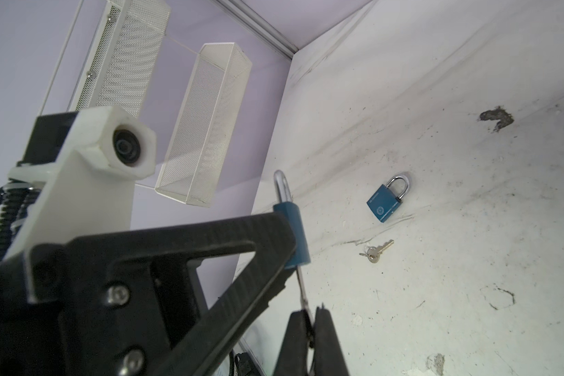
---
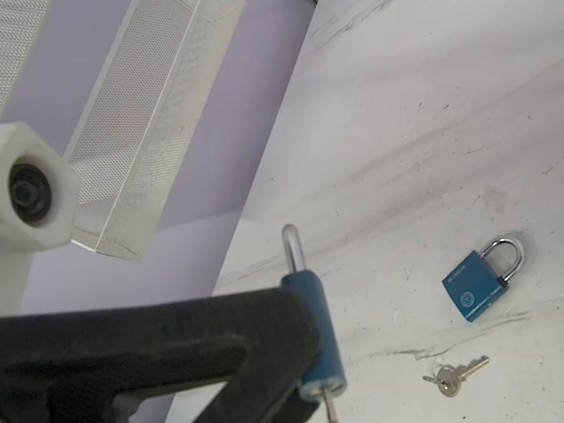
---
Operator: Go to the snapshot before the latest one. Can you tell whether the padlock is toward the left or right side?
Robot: right
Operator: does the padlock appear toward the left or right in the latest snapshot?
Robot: right
